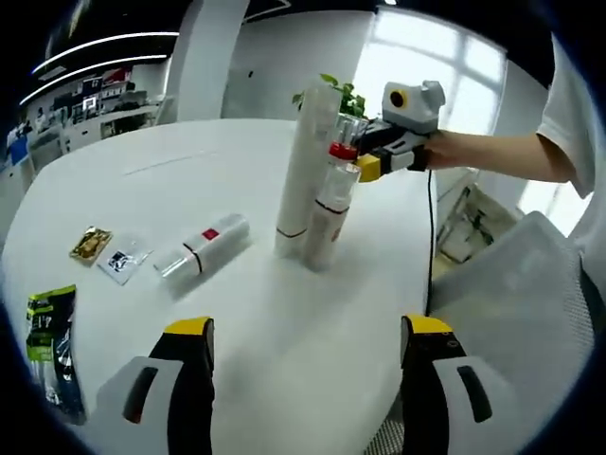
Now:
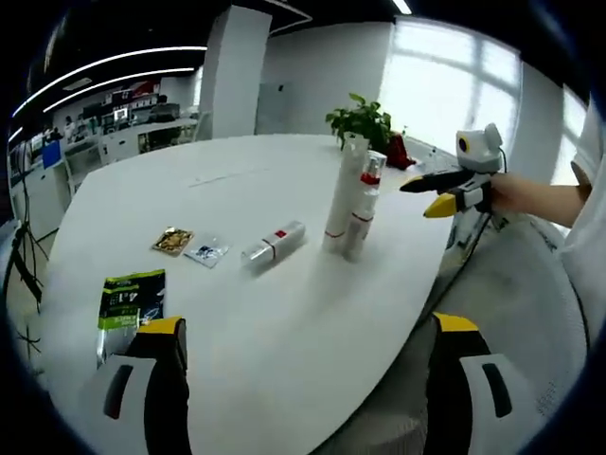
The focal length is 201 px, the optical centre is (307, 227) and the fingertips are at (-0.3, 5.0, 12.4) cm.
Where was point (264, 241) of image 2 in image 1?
[186, 246]
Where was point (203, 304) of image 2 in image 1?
[108, 338]
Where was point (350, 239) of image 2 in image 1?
[315, 239]
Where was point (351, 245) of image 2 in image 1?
[316, 248]
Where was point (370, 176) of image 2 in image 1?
[344, 148]
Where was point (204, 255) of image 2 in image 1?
[118, 265]
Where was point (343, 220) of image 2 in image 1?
[302, 212]
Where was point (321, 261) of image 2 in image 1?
[271, 271]
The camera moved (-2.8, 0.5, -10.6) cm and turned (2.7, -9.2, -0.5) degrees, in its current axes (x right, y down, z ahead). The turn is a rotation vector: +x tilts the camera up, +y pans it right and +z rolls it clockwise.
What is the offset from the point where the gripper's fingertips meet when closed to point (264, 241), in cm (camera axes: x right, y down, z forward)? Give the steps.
Same point in image 1: (186, 246)
Lens distortion: too large to triangulate
Depth ≈ 29.6 cm
Right of the camera = (x − centre x) × depth / focal length = (264 − 307) × 29.6 / 201 = -6.3 cm
Down from the camera = (y − centre y) × depth / focal length = (241 − 227) × 29.6 / 201 = 2.1 cm
Offset = (right, down, depth) − fingertips = (-6.3, 2.1, 29.6) − (-0.3, 5.0, 12.4) = (-6.0, -2.9, 17.2) cm
Between the fingers? no
